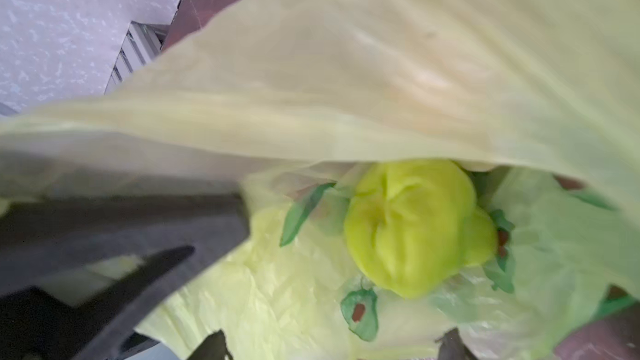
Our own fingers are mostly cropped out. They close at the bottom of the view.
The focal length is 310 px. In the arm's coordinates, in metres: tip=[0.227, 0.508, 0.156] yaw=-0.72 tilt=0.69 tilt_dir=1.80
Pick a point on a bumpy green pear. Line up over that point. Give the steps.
Bumpy green pear: at (413, 228)
Where the gripper would land: (394, 286)
Error right in the image ≈ 0.007 m
Error up in the image ≈ 0.025 m
Image right, in the arm's axes = (cos(yaw), sin(yaw)) = (cos(-0.72), sin(-0.72)) = (0.752, -0.659)
Image up, in the arm's axes = (-sin(yaw), cos(yaw)) = (0.659, 0.752)
Move = error right * image right + error up * image up = 0.007 * (0.752, -0.659) + 0.025 * (0.659, 0.752) = (0.022, 0.014) m
New position = tip + move = (0.227, 0.508) + (0.022, 0.014) = (0.249, 0.522) m
Distance to move = sqrt(0.022^2 + 0.014^2) = 0.026 m
Already lined up (within 0.02 m)? 0.026 >= 0.02, so no
